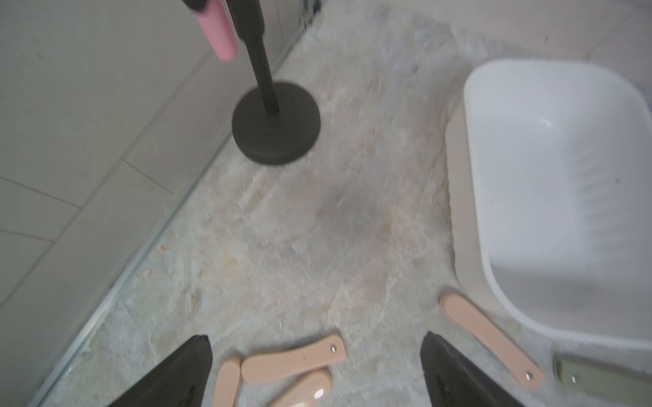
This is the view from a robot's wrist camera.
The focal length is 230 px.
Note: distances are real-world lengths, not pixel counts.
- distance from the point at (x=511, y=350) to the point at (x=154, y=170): 410 millimetres
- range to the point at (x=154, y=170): 272 millimetres
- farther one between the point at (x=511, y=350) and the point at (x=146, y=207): the point at (x=146, y=207)
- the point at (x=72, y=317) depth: 244 millimetres
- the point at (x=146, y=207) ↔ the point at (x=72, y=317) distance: 129 millimetres
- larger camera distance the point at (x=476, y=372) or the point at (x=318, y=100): the point at (x=318, y=100)
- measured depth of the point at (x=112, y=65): 205 millimetres
